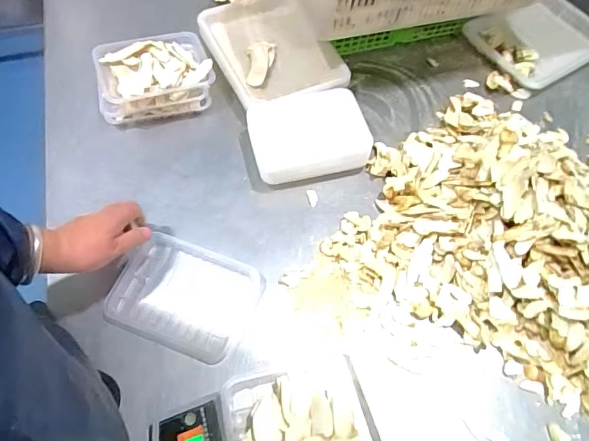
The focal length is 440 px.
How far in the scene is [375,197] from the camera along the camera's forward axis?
726 millimetres

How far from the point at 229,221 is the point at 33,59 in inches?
64.05

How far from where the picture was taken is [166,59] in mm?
760

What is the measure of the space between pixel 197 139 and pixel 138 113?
4.28 inches

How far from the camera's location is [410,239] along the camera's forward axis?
66.1 centimetres

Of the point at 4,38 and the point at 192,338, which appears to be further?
the point at 4,38

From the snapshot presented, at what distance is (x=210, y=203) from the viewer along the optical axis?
0.713 meters

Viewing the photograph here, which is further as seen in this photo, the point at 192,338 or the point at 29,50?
the point at 29,50

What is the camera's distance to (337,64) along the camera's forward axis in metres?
0.833

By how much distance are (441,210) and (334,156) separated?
182mm

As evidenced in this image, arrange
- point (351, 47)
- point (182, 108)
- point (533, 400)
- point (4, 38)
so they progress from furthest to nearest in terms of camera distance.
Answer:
point (4, 38) → point (351, 47) → point (182, 108) → point (533, 400)

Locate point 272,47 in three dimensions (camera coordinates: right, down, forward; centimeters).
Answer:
(-4.2, -33.2, 84.8)

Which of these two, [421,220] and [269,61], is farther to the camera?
[269,61]

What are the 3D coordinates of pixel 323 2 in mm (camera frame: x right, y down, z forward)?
(45, -346, 705)

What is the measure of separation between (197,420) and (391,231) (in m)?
0.375

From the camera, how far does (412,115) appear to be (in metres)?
0.840

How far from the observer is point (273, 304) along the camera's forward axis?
0.636 m

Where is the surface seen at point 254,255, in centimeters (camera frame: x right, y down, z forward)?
(-6.0, 5.2, 66.2)

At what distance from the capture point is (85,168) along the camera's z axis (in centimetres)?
72.6

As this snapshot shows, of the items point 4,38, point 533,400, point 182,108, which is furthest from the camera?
point 4,38

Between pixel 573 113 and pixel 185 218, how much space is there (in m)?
0.751

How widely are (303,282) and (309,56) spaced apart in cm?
46.4

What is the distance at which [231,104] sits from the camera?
2.667 ft
